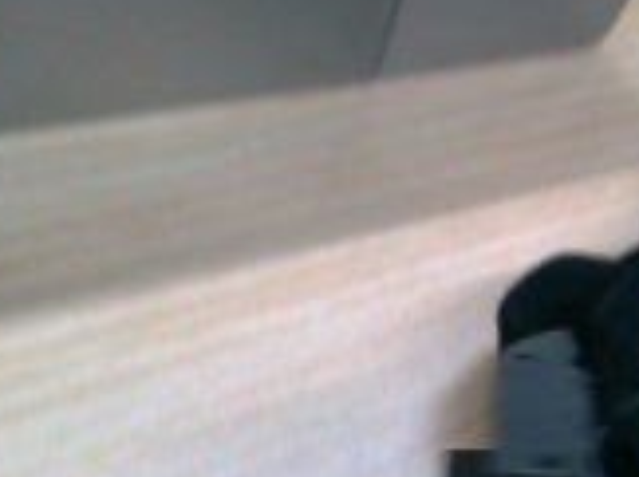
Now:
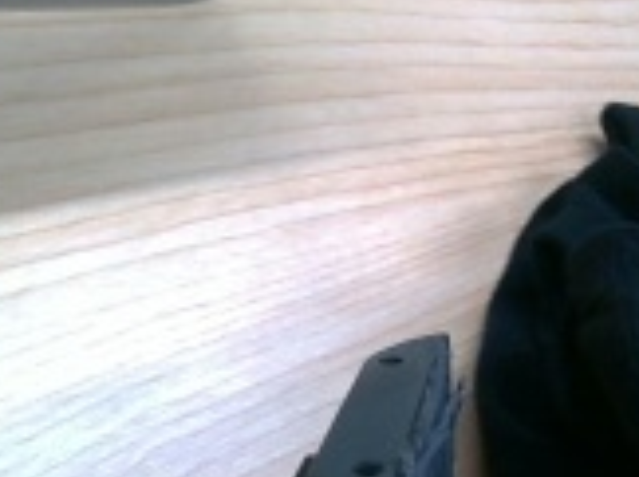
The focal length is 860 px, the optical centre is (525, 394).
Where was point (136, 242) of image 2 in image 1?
[572, 218]
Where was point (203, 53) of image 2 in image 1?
[597, 84]
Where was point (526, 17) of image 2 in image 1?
out of view
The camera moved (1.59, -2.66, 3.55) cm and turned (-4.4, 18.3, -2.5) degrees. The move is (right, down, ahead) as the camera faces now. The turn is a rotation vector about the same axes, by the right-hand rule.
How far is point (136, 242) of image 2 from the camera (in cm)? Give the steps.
Same point in image 1: (572, 218)
Lens distortion: small
With the camera's turn undone = (572, 218) rotated by (4.4, -18.3, 2.5) degrees = (300, 136)
Parallax in x = 300 - 136 = 164 px
Pixels from centre = 300 - 525 = -225 px
Depth = (focal length * move right - pixels from centre * move ahead) / parallax = (860 * 1.59 - (-225) * 3.55) / 164 = (1367.4 - (-798.75)) / 164 = 2166.15 / 164 = 13.2 cm
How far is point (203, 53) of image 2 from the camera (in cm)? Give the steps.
Same point in image 1: (597, 84)
Lens distortion: small
With the camera's turn undone = (597, 84) rotated by (4.4, -18.3, 2.5) degrees = (332, -4)
Parallax in x = 332 - 203 = 129 px
Pixels from centre = 332 - 525 = -193 px
Depth = (focal length * move right - pixels from centre * move ahead) / parallax = (860 * 1.59 - (-193) * 3.55) / 129 = (1367.4 - (-685.15)) / 129 = 2052.55 / 129 = 15.9 cm
